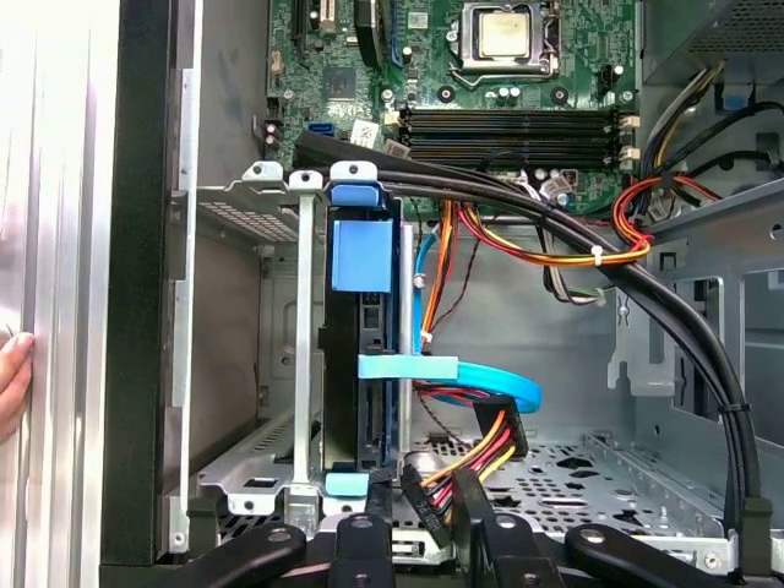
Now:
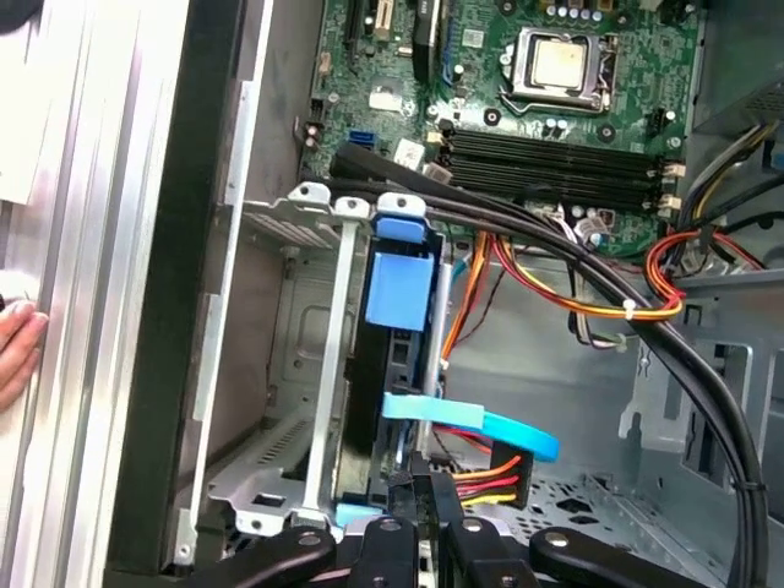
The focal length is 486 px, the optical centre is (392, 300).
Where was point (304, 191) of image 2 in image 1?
[257, 171]
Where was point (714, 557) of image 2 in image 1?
[714, 490]
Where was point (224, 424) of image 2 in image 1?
[212, 419]
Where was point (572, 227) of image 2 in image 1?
[537, 189]
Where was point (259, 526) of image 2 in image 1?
[251, 506]
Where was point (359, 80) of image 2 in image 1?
[312, 74]
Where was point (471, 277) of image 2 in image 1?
[441, 247]
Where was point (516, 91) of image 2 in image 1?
[466, 65]
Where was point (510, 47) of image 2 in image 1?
[454, 24]
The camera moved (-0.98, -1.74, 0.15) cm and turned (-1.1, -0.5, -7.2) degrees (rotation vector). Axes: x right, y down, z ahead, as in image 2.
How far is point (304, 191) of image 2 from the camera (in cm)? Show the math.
In image 1: (257, 171)
Lens distortion: small
Without the rotation = (257, 171) rotated by (1.1, 0.5, 7.2) degrees = (279, 146)
Shift in y = 146 - 191 = -45 px
Pixels from centre = 146 - 300 = -154 px
Depth = (focal length · move down - pixels from centre · move ahead) / shift = (486 · (-1.74) - (-154) · 0.15) / (-45) = (-845.64 - (-23.1)) / (-45) = -822.54 / (-45) = 18.3 cm
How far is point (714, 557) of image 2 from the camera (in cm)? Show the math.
In image 1: (714, 490)
Lens distortion: small
Without the rotation = (714, 490) rotated by (1.1, 0.5, 7.2) degrees = (692, 519)
Shift in y = 519 - 557 = -38 px
Pixels from centre = 519 - 300 = 219 px
Depth = (focal length · move down - pixels from centre · move ahead) / shift = (486 · (-1.74) - 219 · 0.15) / (-38) = (-845.64 - 32.85) / (-38) = -878.49 / (-38) = 23.1 cm
